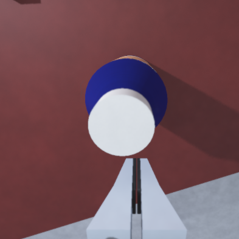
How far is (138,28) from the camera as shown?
0.185 metres

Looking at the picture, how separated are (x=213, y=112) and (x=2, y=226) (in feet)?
1.204

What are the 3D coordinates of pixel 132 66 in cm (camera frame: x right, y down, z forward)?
(0.8, -3.1, 10.4)

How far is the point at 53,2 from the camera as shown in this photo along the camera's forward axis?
184mm

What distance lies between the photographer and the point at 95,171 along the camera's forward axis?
258 millimetres

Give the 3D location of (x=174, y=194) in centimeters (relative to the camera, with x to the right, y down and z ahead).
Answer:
(37.4, 50.0, 118.2)

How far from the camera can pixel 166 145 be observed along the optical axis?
233 millimetres

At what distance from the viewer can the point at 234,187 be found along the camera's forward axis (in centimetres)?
112.3

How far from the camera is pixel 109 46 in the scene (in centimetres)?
19.5

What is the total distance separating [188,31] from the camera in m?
0.181

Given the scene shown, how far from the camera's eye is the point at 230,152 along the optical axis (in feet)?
0.750

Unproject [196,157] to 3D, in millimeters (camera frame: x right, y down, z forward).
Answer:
(105, 52, 236)

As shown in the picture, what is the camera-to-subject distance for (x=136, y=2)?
0.579 ft
